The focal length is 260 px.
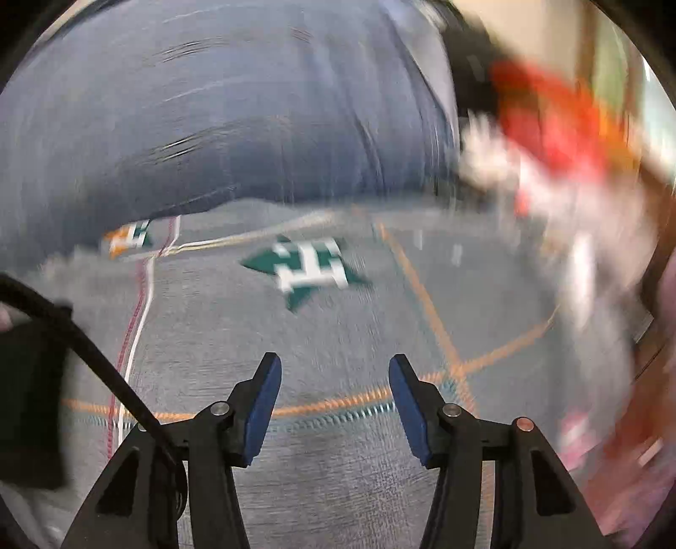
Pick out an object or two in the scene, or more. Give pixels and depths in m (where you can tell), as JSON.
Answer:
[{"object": "dark mass", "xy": [30, 400]}, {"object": "green star", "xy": [308, 270], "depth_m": 0.215}, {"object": "black cable", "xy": [85, 342]}]

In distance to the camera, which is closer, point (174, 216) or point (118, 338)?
point (118, 338)

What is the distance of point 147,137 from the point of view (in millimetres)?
235

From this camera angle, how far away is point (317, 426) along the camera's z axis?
0.136 metres

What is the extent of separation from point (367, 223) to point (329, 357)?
164 millimetres

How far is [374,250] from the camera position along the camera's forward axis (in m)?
0.243

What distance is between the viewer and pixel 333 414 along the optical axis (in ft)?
0.463

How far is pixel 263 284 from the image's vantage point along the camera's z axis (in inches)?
7.92

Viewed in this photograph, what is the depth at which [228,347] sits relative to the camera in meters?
0.163

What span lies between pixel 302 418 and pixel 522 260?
0.311 meters

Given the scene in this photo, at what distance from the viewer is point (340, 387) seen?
0.153 metres

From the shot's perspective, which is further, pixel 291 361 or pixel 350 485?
pixel 291 361

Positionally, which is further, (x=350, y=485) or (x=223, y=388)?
(x=223, y=388)

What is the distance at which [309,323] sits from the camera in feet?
0.599

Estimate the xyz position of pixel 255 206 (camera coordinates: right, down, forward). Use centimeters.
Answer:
(-9.5, -10.3, 29.7)

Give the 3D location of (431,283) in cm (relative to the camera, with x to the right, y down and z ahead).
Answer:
(8.7, -0.7, 22.1)

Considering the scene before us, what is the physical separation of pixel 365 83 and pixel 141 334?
42.9 cm

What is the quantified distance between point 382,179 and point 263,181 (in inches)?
7.74
